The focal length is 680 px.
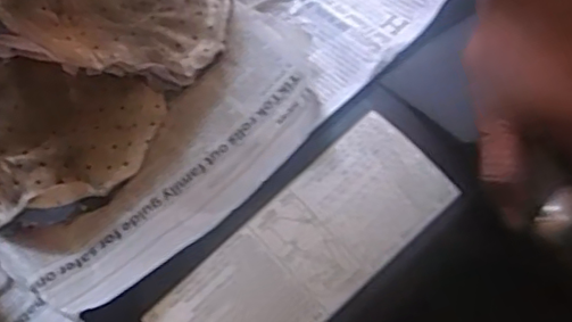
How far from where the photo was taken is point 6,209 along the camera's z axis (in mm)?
442

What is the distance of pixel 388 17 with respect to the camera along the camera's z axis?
0.505 metres

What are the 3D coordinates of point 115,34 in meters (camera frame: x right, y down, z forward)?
(-0.119, -0.088, 0.455)

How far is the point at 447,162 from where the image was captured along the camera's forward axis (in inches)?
18.34

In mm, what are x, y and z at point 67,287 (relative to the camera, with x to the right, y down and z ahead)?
(-141, 81, 424)

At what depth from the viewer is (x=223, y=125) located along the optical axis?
483 millimetres

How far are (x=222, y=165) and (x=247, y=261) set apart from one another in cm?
6.9

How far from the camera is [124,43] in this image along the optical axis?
1.479ft

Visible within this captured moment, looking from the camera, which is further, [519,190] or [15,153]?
[15,153]

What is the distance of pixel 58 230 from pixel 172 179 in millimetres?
85

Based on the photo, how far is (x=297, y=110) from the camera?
471 millimetres

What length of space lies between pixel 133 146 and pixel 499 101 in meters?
0.238

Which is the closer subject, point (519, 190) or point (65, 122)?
point (519, 190)

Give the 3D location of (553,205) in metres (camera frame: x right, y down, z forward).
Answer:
(0.144, 0.024, 0.397)

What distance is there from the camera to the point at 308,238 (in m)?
0.451

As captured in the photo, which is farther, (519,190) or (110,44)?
(110,44)

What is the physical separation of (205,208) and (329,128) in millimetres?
103

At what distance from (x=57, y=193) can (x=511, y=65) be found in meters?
0.292

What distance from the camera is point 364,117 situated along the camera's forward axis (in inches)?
18.91

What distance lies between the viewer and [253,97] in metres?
0.487
